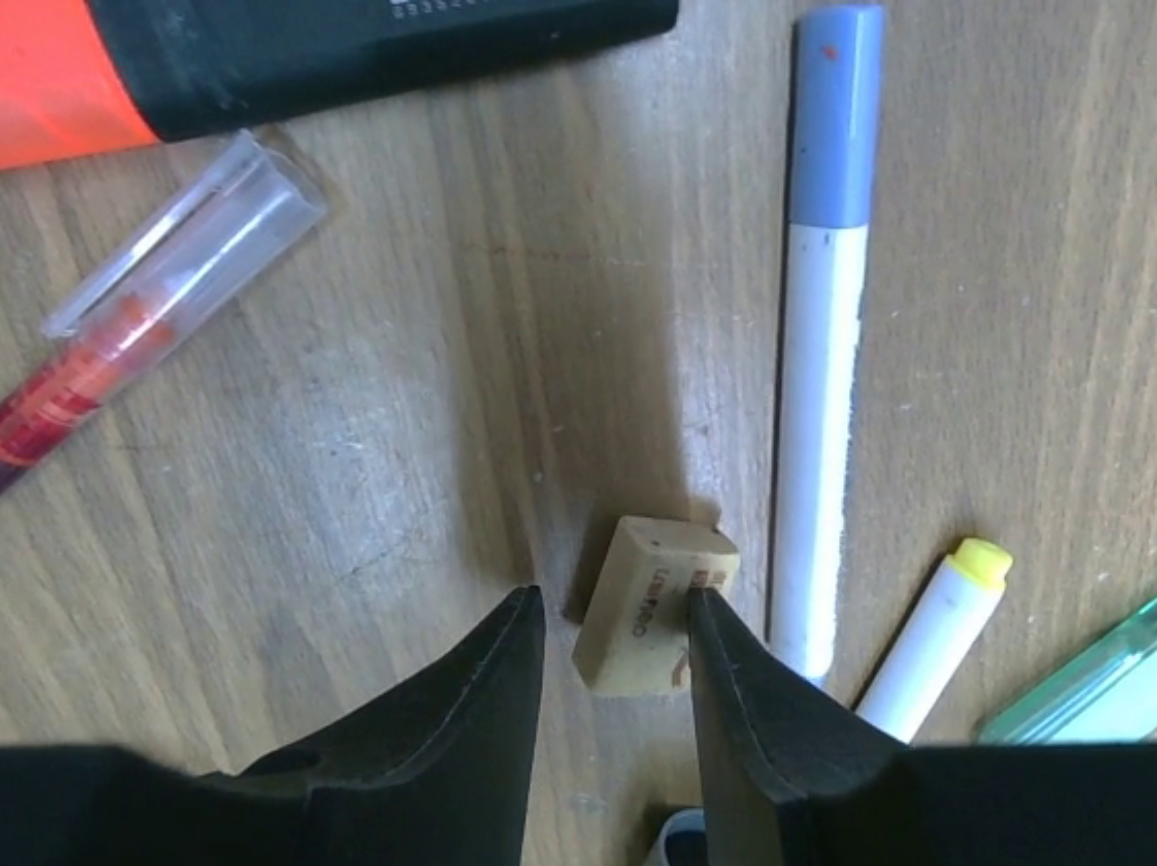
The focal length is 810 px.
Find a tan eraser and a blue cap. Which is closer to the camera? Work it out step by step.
Tan eraser: pixel (630, 650), depth ≈ 14.9 cm
Blue cap: pixel (840, 40), depth ≈ 11.5 cm
Depths: 11.5 < 14.9
Answer: blue cap
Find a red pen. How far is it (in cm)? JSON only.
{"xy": [221, 231], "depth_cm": 11.6}
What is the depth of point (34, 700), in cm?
15.7
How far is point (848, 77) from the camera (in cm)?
11.7
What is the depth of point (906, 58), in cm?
12.6
